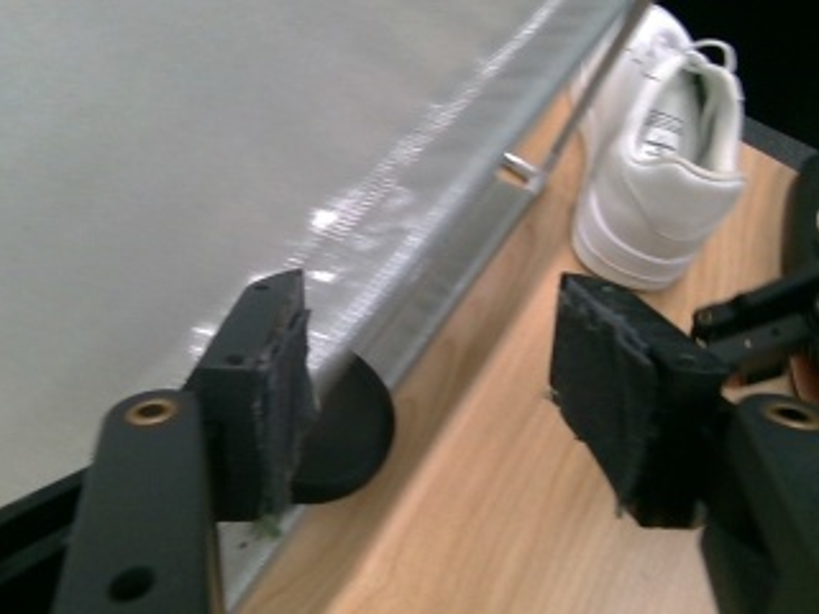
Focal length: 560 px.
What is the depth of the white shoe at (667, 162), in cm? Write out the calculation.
Actual size ~ 7.8 cm
Edges: (610, 144), (741, 186)
Size in pixels = sqrt((741 - 610)**2 + (186 - 144)**2) = 138 px
Depth = focal length * actual size / size in pixels = 560 * 7.8 / 138 = 31.7 cm
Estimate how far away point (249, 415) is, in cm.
7.4
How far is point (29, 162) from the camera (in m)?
0.15
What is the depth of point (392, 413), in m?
0.30
